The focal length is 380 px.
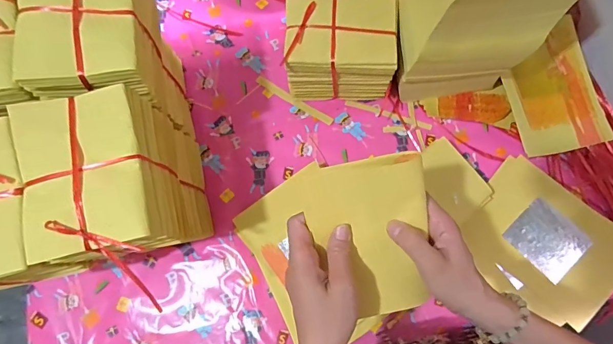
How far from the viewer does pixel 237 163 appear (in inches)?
26.04

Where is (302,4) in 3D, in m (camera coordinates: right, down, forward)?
(-0.005, -0.246, 0.564)

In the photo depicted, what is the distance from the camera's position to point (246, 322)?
60.0 centimetres

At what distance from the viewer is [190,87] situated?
2.297 feet

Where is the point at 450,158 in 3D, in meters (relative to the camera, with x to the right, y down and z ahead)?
(0.219, -0.020, 0.569)

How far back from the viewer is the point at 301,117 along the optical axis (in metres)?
0.674

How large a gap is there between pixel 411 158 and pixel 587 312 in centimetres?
44.3

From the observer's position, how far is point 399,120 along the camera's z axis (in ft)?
2.159

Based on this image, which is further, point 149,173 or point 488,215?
point 488,215

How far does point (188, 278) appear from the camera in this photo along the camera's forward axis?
61.7 centimetres

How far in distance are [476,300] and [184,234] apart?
13.39 inches

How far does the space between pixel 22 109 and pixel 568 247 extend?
72.8 centimetres

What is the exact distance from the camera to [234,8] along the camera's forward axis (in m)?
0.730

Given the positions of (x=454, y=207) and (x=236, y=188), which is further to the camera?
(x=236, y=188)

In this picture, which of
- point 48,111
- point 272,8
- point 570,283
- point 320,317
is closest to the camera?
point 320,317

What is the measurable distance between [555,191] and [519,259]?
12.2cm

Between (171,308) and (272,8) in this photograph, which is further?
(272,8)

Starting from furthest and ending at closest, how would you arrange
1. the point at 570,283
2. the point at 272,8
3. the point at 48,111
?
the point at 272,8, the point at 570,283, the point at 48,111

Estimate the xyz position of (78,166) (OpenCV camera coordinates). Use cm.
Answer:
(-22.6, -0.6, 39.7)

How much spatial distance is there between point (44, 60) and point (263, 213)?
0.326 meters

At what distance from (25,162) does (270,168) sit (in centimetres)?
33.3

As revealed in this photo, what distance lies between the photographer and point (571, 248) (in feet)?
1.855

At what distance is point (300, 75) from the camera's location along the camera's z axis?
585 mm
